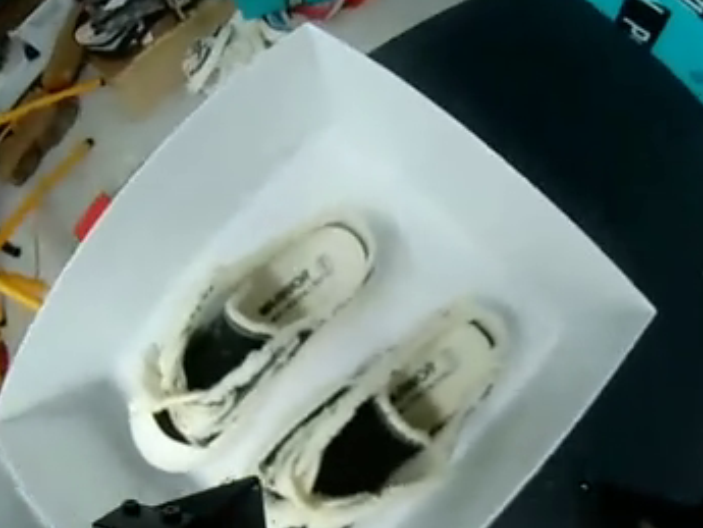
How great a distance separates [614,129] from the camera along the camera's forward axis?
0.380m

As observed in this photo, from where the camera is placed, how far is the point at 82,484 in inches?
10.34

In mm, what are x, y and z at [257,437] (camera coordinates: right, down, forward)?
(-84, 144, 343)

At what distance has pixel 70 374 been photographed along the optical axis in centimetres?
30.8

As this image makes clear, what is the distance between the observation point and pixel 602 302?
24.8cm

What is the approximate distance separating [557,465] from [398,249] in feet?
0.775

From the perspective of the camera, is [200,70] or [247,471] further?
[200,70]

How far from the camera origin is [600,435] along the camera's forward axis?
0.315 metres

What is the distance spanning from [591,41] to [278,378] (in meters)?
0.503

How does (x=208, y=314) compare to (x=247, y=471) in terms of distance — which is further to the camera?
(x=247, y=471)

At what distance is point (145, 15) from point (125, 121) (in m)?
0.399

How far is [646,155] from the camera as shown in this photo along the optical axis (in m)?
0.370

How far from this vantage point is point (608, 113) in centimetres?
38.5

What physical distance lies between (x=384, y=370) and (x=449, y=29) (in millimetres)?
372

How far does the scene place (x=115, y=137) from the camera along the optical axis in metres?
1.381

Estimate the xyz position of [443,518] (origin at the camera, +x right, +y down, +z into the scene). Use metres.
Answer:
(0.058, 0.168, 0.246)

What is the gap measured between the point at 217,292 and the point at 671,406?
1.361 feet

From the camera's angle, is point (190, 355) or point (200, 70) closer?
point (190, 355)

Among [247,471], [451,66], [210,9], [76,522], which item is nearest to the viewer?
[76,522]

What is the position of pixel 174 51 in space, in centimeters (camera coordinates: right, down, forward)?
(-65.7, -78.2, 133.3)

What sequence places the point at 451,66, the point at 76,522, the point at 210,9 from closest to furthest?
1. the point at 76,522
2. the point at 451,66
3. the point at 210,9

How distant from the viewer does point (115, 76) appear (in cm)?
129.0

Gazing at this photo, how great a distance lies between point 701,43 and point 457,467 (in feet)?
1.727
